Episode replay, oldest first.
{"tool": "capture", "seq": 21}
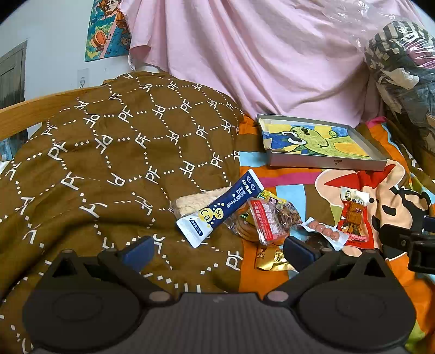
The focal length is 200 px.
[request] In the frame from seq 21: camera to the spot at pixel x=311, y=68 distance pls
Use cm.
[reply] About 54.7 cm.
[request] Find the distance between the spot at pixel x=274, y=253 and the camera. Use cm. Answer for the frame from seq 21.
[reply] About 25.9 cm.
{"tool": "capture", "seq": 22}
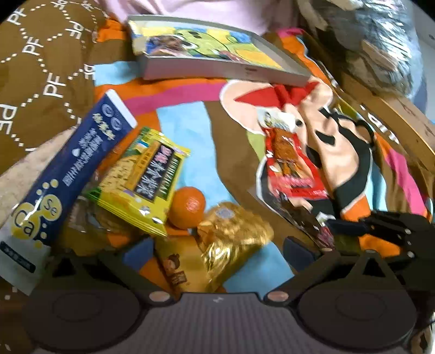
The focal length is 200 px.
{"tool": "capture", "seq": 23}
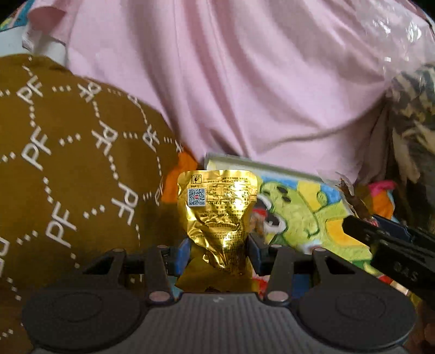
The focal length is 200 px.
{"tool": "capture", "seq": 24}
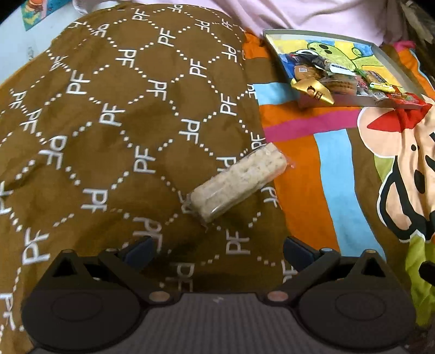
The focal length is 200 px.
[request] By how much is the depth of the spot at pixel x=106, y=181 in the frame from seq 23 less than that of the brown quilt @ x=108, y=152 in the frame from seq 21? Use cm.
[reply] 10.4 cm.
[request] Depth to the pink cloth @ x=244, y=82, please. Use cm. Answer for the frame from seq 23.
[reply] About 31.8 cm.
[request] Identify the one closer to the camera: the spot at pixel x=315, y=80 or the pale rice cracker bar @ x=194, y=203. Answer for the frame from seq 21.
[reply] The pale rice cracker bar @ x=194, y=203.
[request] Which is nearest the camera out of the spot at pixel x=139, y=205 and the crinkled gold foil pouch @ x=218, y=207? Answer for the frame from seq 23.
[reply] The crinkled gold foil pouch @ x=218, y=207.
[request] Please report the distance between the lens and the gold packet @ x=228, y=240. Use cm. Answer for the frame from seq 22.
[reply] About 14.9 cm.
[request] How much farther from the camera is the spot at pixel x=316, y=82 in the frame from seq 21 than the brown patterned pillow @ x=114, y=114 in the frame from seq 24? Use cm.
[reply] 36.4 cm.
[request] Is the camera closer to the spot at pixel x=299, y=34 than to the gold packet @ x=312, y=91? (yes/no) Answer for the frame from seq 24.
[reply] No.
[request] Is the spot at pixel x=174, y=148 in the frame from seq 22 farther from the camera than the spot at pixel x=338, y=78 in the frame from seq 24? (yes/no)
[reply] No.
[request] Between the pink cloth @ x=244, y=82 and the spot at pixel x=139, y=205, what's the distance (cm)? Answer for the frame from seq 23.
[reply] About 27.1 cm.
